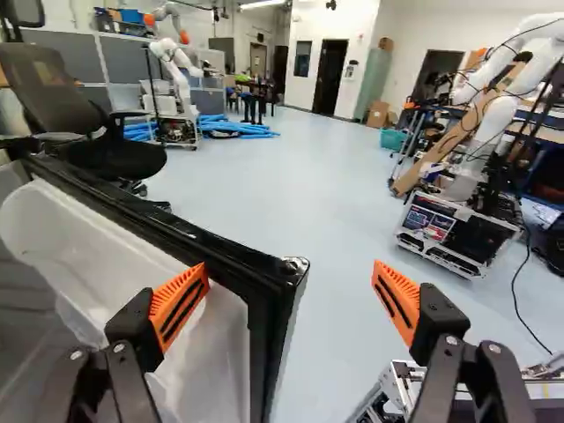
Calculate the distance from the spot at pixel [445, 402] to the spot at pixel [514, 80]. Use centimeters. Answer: ~169.8 cm
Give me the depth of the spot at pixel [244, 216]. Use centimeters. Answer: ~162.7 cm
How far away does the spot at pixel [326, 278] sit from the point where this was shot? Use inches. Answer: ~47.4 in
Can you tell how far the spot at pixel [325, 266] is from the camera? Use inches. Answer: ~50.6 in
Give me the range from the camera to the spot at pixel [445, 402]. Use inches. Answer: ~3.1 in
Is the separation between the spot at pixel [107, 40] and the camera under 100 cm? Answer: No
